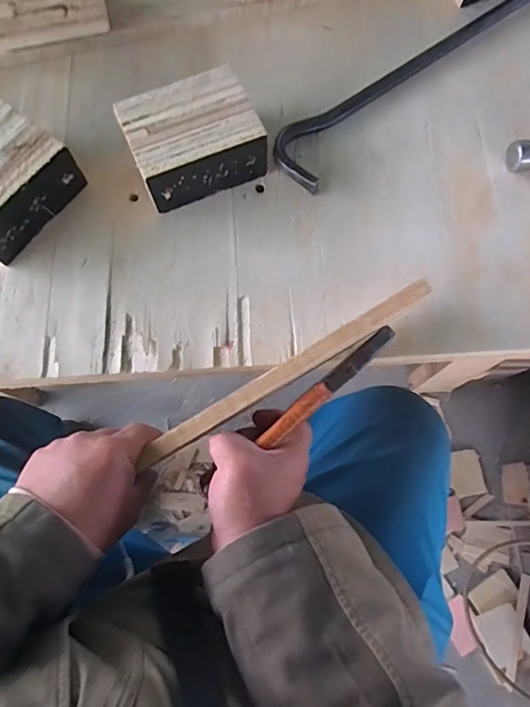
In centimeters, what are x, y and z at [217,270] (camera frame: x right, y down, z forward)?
(-4.7, -8.1, 46.2)

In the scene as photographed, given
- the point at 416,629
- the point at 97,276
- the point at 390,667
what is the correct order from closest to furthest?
the point at 390,667, the point at 416,629, the point at 97,276

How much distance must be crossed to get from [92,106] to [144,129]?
0.459ft

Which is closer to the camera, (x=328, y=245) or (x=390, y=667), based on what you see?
(x=390, y=667)

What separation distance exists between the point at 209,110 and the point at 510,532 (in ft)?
3.228

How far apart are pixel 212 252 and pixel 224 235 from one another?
0.86 inches

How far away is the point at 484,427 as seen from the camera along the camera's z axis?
1055mm

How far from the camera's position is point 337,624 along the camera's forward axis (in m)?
0.301

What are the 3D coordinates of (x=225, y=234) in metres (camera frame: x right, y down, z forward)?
(-0.039, -0.120, 0.472)

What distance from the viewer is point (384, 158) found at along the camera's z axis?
496 millimetres

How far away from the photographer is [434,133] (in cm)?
49.7

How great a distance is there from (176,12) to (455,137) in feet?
1.175

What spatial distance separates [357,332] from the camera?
36.9 centimetres

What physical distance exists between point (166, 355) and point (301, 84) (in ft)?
1.128

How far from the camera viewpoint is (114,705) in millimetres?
268

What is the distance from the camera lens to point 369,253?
464mm

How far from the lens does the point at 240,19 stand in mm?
550

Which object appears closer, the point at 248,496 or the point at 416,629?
the point at 248,496

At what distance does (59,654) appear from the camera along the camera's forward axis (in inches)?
11.53

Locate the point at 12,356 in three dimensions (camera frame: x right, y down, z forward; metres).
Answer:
(-0.239, 0.003, 0.443)

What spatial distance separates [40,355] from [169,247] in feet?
0.530

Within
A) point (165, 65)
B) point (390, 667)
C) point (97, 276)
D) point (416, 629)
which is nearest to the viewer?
point (390, 667)

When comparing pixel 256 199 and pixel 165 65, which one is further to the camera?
pixel 165 65
